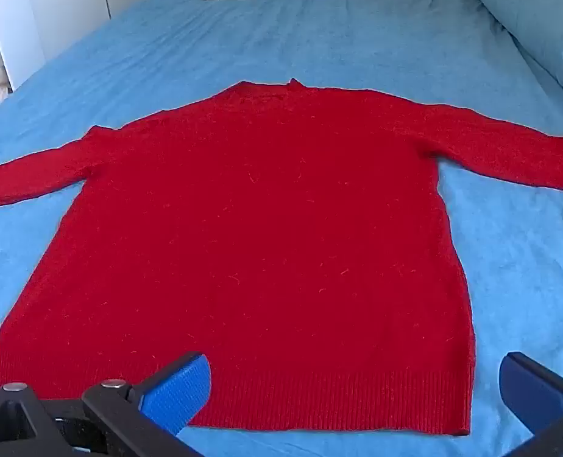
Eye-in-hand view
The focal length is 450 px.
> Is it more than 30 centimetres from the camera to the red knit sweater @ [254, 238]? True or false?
true
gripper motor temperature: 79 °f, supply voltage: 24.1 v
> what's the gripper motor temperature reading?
79 °f
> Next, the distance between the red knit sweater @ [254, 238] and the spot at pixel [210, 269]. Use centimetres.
The distance is about 6.3 centimetres.
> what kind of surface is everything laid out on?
a soft blue fabric cover
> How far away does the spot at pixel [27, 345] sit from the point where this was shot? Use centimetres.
40.3 centimetres or so.
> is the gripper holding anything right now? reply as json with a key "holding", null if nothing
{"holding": null}
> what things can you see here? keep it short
a red sweater, blue fabric, gripper fingers with blue pads
